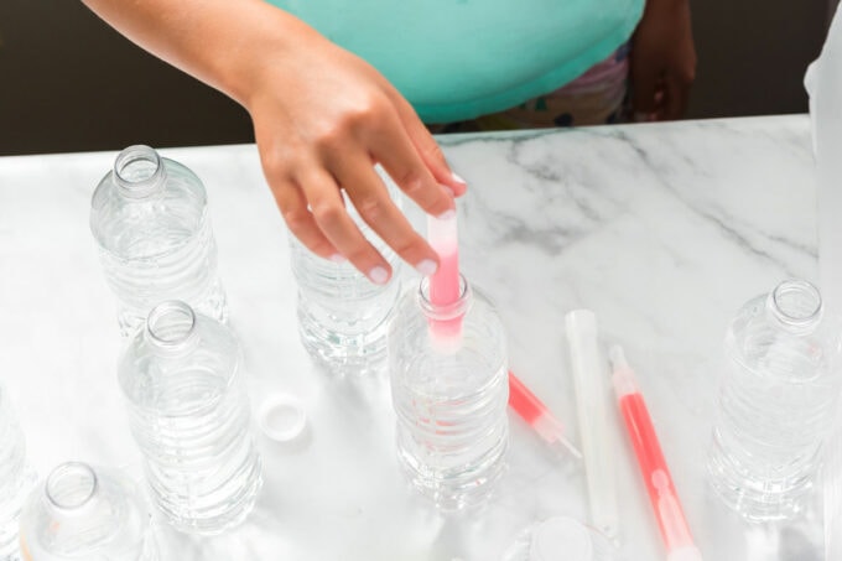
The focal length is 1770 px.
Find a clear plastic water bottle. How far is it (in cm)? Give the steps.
Position in the image: (451, 394)
Edge pixels: (426, 280), (458, 508)
Size in the image = sqrt((458 - 426)**2 + (508 - 280)**2) = 230 px
Physical size ~ 12.9 cm
Depth = focal length * physical size / size in the image = 1770 * 12.9 / 230 = 99.3 cm
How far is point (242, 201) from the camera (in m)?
1.132
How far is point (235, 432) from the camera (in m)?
0.986
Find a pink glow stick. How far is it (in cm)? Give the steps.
Position in the image: (445, 280)
Edge pixels: (443, 214), (447, 352)
Size in the image = sqrt((447 - 443)**2 + (352 - 214)**2) = 138 px
Physical size ~ 7.2 cm
Depth = focal length * physical size / size in the image = 1770 * 7.2 / 138 = 92.3 cm
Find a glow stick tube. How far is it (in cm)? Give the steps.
Position in the image: (592, 419)
Edge pixels: (580, 310), (607, 535)
Size in the image = sqrt((607 - 580)**2 + (535 - 310)**2) = 227 px
Physical size ~ 13.0 cm
Depth = focal length * physical size / size in the image = 1770 * 13.0 / 227 = 101.4 cm
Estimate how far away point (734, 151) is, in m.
1.149
